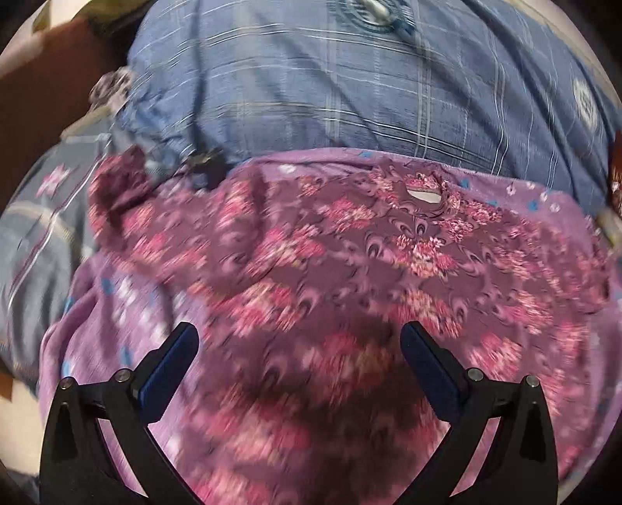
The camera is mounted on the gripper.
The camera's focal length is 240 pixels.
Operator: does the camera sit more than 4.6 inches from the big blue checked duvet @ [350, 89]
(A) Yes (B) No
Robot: A
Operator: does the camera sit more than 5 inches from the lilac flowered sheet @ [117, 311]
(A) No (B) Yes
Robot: B
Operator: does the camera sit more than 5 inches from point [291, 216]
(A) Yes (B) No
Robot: A
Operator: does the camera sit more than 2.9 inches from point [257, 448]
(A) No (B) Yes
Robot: B
